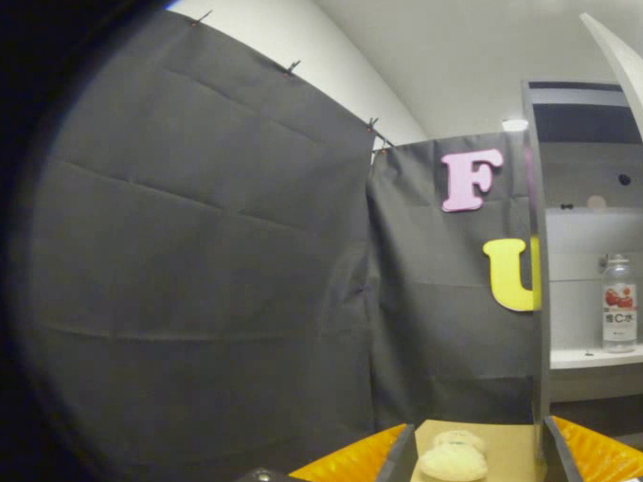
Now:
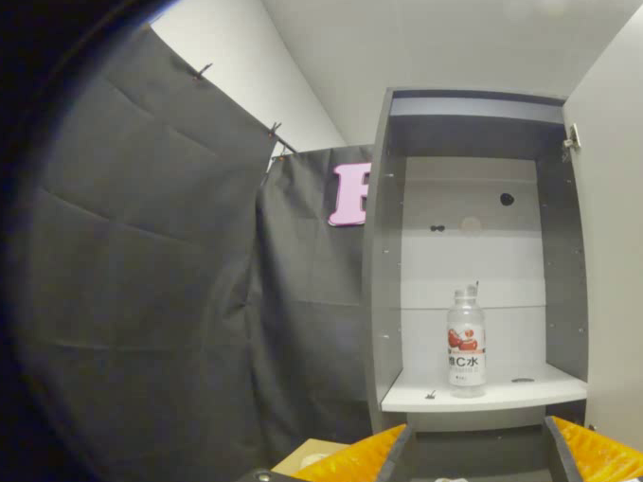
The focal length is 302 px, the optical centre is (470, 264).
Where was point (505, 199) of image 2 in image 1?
[623, 179]
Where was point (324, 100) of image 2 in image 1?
[403, 97]
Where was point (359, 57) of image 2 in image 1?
[433, 53]
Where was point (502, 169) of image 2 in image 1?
[616, 152]
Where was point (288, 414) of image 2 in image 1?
[402, 396]
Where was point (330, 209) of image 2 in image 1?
[442, 196]
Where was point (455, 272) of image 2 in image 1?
[589, 246]
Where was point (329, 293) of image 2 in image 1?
[451, 274]
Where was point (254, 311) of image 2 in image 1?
[372, 295]
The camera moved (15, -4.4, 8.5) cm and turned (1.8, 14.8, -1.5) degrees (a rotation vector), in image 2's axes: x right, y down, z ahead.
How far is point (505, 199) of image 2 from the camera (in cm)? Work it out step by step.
Match in image 1: (623, 179)
Lens distortion: too large to triangulate
Depth ≈ 78.9 cm
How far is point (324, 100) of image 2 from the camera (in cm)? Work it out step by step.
Match in image 1: (403, 97)
Lens distortion: too large to triangulate
Depth ≈ 230.8 cm
